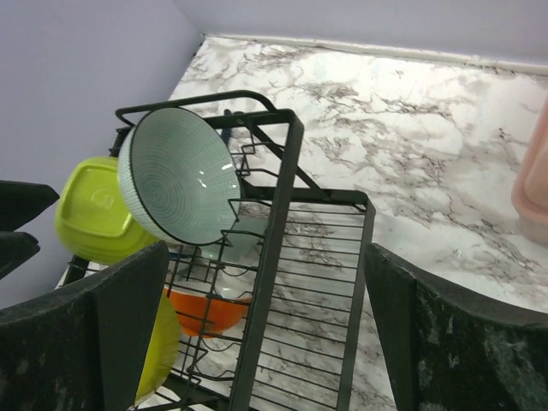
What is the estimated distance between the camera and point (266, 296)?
217 millimetres

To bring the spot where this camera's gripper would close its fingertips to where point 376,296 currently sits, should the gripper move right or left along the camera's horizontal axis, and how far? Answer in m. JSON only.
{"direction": "right", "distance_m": 0.045}

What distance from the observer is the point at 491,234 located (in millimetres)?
377

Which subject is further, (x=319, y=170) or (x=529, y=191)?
(x=319, y=170)

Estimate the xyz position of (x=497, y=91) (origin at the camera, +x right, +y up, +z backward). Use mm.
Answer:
(286, 151, -429)

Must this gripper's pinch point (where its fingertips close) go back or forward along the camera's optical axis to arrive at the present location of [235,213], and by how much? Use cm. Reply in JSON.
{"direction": "forward", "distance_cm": 14.0}

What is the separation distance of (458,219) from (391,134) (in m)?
0.15

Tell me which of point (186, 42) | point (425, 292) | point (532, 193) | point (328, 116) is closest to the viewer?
point (425, 292)

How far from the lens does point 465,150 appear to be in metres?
0.42

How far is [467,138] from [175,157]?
0.36 m

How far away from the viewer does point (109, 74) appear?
0.70 m

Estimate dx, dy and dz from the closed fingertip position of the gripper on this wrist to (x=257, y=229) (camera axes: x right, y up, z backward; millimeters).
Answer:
(-23, -13, -343)

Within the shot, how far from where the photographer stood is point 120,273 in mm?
108

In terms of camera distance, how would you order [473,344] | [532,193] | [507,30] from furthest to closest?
[507,30] → [532,193] → [473,344]

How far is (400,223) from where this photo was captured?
1.410ft

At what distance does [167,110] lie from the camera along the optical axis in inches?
10.20

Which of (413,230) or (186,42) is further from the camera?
(186,42)

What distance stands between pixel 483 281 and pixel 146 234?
354mm

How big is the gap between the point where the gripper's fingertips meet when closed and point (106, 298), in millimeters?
68

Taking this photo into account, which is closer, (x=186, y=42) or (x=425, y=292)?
(x=425, y=292)

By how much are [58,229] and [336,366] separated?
335 mm

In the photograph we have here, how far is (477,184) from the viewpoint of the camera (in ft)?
1.32

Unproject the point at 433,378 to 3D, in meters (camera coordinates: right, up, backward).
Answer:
(0.039, -0.043, -0.083)

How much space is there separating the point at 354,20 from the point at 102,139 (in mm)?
568

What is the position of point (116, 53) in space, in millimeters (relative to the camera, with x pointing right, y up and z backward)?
(-336, 323, -694)

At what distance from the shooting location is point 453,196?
41.1cm

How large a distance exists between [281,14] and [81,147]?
19.24 inches
